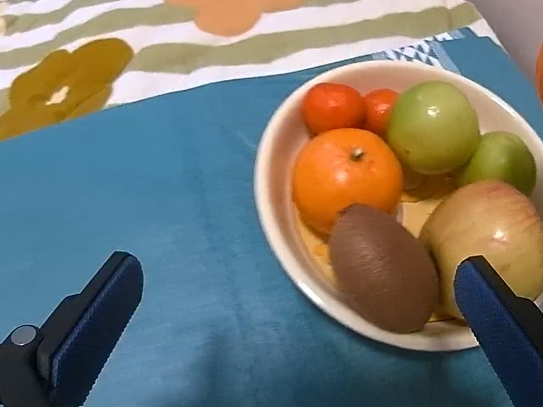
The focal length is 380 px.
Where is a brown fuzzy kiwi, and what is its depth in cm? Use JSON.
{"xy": [385, 270], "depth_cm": 14.6}
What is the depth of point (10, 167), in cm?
23.0
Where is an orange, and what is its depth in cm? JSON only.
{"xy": [341, 168], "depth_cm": 18.2}
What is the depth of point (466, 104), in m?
0.196
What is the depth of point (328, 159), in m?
0.185
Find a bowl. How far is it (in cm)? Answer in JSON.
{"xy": [294, 245], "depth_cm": 19.1}
